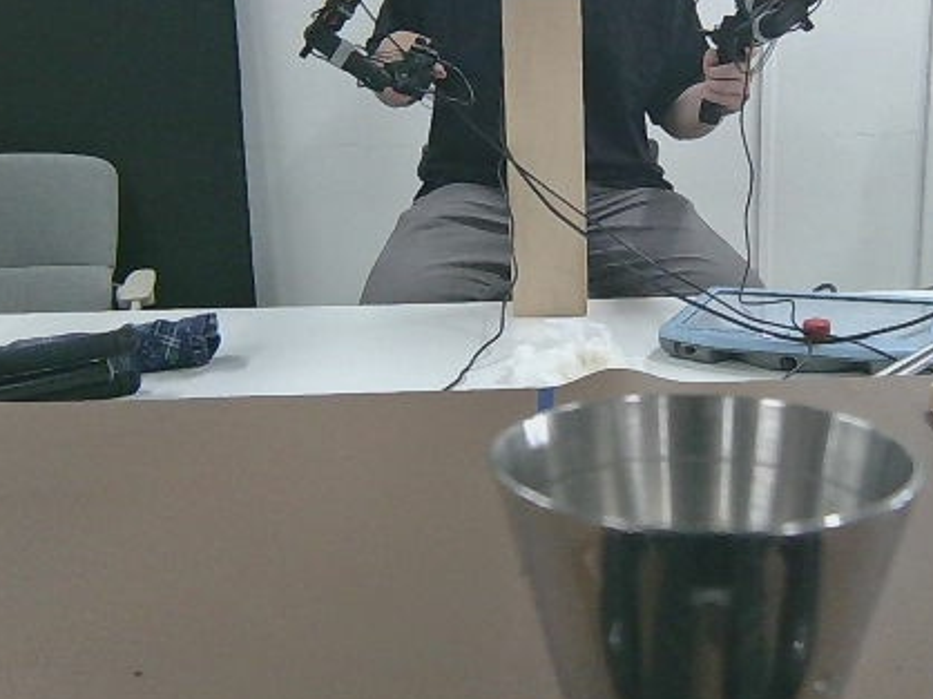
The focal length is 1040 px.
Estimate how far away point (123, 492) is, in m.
0.543
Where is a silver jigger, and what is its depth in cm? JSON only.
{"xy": [708, 539], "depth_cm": 14.0}
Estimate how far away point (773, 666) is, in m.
0.146
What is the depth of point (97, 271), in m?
2.295
